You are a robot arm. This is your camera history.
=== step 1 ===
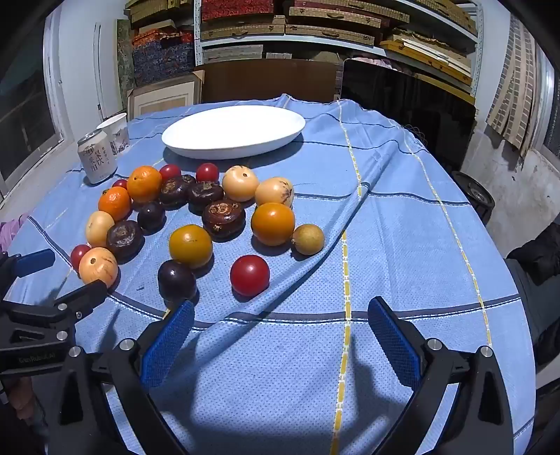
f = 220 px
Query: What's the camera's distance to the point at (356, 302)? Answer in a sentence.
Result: The camera sees the point at (356, 302) at a depth of 0.155 m.
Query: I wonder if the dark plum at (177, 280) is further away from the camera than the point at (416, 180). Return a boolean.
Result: False
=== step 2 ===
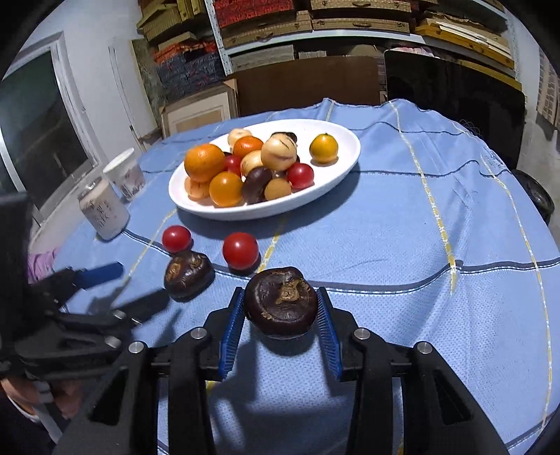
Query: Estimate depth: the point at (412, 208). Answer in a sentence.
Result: From the look of it, the point at (412, 208) is 0.191 m from the camera.
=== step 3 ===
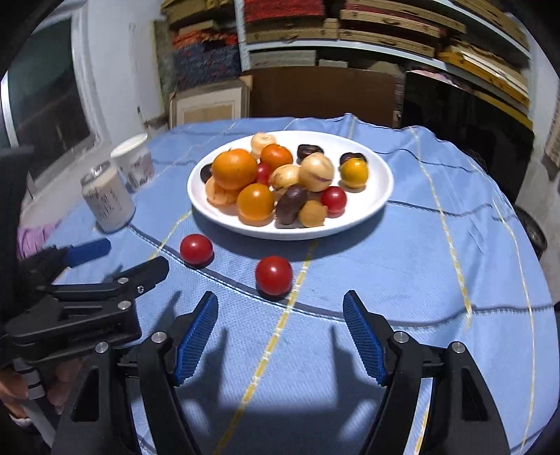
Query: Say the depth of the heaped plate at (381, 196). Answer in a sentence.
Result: Along the camera's viewing axis, the heaped plate at (381, 196) is 0.206 m out.
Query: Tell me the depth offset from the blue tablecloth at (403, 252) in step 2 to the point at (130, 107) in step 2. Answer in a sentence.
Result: The point at (130, 107) in step 2 is more remote from the camera than the blue tablecloth at (403, 252) in step 2 by 0.842 m.
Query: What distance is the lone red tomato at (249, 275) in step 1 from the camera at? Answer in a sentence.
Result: The z-distance from the camera to the lone red tomato at (249, 275) in step 1 is 0.146 m.
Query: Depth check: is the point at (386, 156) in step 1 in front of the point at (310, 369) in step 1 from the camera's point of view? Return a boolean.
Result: False
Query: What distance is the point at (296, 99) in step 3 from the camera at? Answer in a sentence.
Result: In camera coordinates, the point at (296, 99) in step 3 has a depth of 1.037 m.
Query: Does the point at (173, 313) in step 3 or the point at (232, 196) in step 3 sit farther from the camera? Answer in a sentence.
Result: Of the point at (173, 313) in step 3 and the point at (232, 196) in step 3, the one sitting further away is the point at (232, 196) in step 3.
